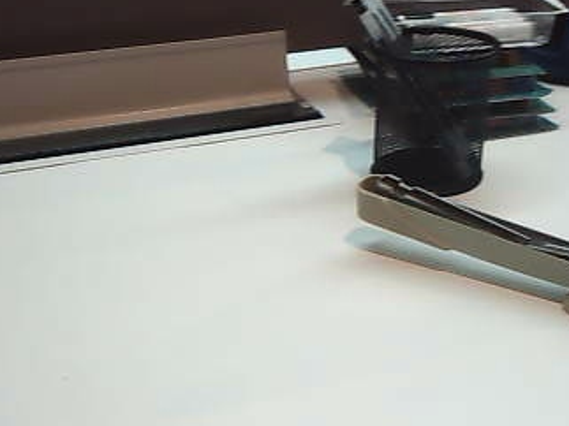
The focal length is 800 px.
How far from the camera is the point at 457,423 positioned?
1.177ft

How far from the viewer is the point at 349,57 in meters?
0.854

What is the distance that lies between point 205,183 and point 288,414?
26.4 centimetres

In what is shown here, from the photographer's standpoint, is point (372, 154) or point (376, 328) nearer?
point (376, 328)

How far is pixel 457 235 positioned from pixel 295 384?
0.137 m

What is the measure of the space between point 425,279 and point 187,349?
14.8 centimetres

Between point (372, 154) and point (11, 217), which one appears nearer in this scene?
point (11, 217)

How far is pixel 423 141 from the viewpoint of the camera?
1.865 ft

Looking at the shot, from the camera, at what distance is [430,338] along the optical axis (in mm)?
416

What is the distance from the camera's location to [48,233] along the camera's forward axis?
1.764ft

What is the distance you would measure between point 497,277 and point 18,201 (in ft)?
1.111

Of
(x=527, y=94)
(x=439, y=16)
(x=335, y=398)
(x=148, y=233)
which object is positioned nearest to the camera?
(x=335, y=398)

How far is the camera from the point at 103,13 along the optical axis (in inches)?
29.10

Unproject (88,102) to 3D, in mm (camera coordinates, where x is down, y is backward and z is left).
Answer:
(-97, -723, 173)

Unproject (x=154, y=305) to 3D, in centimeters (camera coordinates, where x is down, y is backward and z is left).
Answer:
(5.3, -45.6, 7.4)

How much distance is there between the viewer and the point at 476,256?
45.5cm

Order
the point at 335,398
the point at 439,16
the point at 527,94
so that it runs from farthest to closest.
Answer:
1. the point at 439,16
2. the point at 527,94
3. the point at 335,398

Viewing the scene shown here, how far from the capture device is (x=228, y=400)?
1.244ft

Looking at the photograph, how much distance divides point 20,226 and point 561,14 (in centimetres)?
46.2

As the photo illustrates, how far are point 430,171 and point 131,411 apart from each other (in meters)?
0.290

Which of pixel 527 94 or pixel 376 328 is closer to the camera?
pixel 376 328

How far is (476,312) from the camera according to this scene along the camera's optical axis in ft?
1.433

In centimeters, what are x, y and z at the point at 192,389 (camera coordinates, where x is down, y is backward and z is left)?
(8.6, -38.7, 4.5)
